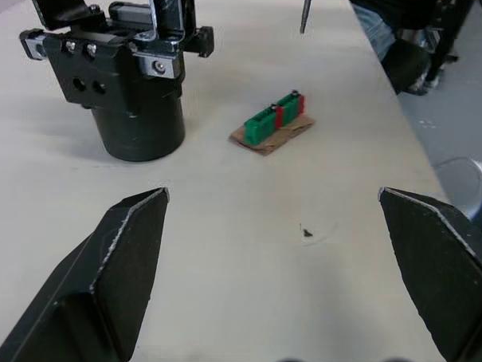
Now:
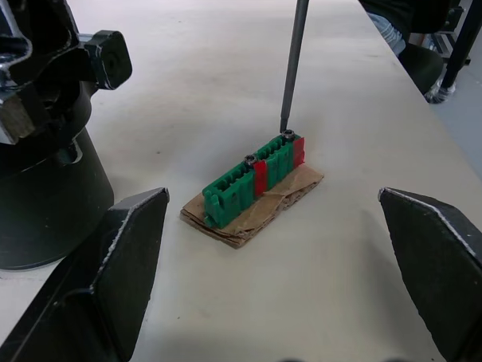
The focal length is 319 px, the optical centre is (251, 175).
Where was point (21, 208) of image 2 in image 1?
[153, 121]
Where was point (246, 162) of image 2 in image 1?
[271, 107]
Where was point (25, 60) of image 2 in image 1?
[182, 40]
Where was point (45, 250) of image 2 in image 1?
[156, 151]
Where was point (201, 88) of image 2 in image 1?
[231, 66]
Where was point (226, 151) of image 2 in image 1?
[253, 106]
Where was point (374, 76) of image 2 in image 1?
[355, 61]
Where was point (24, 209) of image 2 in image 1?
[154, 121]
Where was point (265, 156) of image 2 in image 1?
[282, 104]
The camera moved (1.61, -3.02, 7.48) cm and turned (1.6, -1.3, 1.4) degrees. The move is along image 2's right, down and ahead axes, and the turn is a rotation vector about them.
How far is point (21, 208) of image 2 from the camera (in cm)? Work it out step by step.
Same point in image 1: (153, 121)
Lens distortion: small
With the camera's turn undone = (153, 121) rotated by (-1.6, 1.3, -1.4) degrees = (160, 133)
Disparity in x = 160 - 21 = 139 px
Pixels from centre = 160 - 251 = -91 px
Depth = (focal length × move right - pixels from centre × move ahead) / disparity = (319 × 1.61 - (-91) × 7.48) / 139 = (513.59 - (-680.68)) / 139 = 1194.27 / 139 = 8.6 cm
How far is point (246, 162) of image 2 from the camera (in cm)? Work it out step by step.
Same point in image 1: (271, 107)
Lens distortion: small
With the camera's turn undone = (271, 107) rotated by (-1.6, 1.3, -1.4) degrees = (277, 116)
Disparity in y = 116 - 162 = -46 px
Pixels from centre = 116 - 175 = -59 px
Depth = (focal length × move down - pixels from centre × move ahead) / disparity = (319 × (-3.02) - (-59) × 7.48) / (-46) = (-963.38 - (-441.32)) / (-46) = -522.06 / (-46) = 11.3 cm
